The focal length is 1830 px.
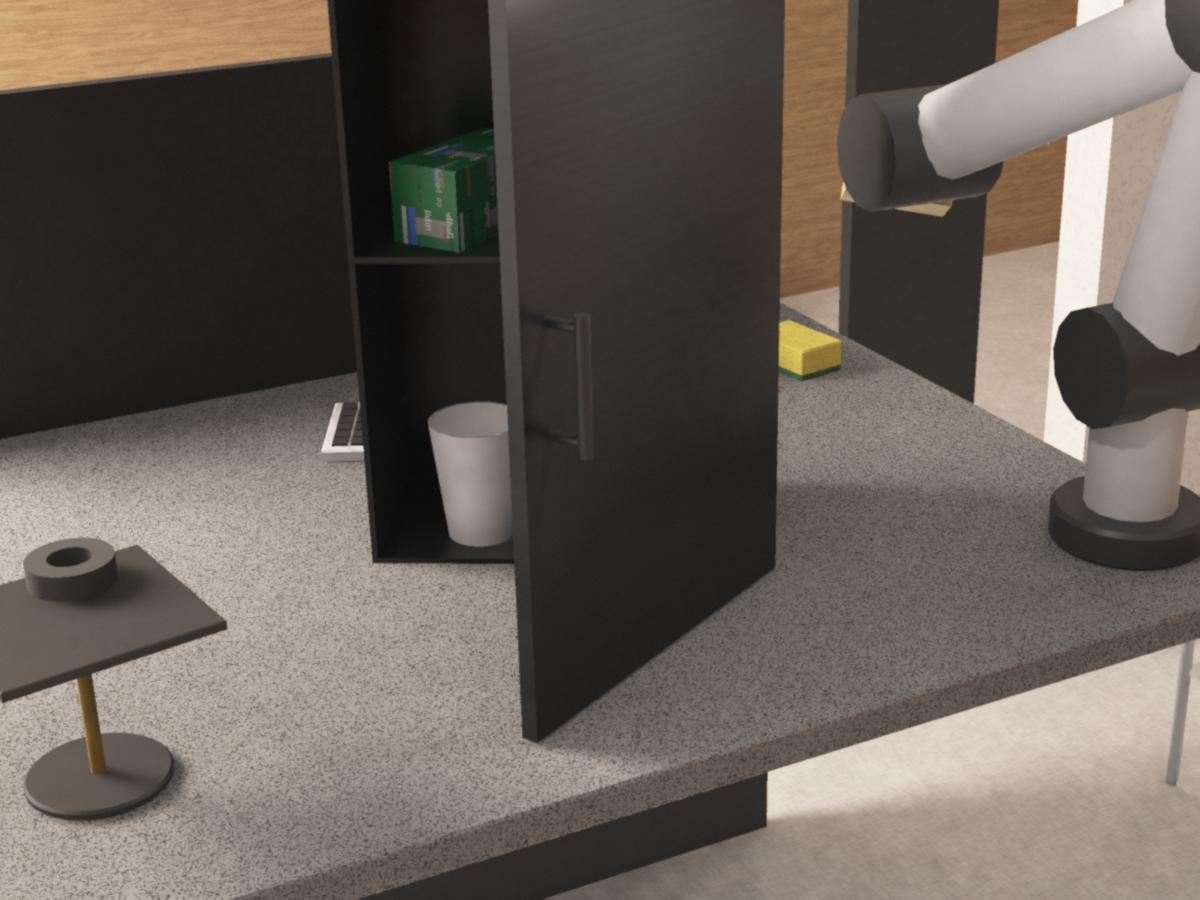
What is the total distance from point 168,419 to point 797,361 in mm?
681

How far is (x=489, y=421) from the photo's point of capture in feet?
5.457

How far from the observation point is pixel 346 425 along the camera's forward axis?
187.7 cm

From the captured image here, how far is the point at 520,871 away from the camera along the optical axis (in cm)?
242.7

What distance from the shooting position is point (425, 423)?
69.16 inches

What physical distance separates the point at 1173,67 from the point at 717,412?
43.8cm

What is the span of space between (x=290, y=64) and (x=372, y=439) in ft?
1.700

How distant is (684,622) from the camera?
4.864ft

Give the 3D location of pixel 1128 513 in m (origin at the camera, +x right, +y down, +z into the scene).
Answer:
(0.458, 0.055, 1.586)

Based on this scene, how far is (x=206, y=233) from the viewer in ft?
6.338

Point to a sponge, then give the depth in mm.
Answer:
[807,352], 1997 mm

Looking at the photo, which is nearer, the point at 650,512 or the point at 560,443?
the point at 560,443

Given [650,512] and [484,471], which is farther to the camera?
[484,471]

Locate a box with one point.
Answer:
(447, 194)

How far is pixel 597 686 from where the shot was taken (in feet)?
4.572

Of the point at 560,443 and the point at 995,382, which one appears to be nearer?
the point at 560,443

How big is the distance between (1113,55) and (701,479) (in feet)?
1.517

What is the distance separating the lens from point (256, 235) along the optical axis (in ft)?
6.422

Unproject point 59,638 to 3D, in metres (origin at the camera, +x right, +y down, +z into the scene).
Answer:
(-0.363, 0.127, 1.229)
